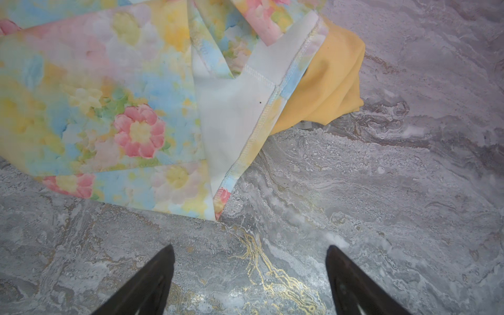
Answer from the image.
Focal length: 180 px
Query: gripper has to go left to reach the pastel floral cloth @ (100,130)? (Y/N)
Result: Y.
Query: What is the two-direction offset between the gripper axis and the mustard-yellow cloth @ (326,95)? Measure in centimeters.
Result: Right: 8.8 cm / up: 5.4 cm.
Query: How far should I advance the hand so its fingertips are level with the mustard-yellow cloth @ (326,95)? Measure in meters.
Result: 0.144 m.
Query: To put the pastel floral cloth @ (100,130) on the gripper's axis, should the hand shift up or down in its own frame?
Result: Up.
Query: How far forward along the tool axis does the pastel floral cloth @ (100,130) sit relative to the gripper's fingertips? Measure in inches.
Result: 3.8 in.
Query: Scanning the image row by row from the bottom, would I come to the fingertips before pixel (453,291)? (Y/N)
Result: N.
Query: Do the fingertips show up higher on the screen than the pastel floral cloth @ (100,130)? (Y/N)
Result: N.
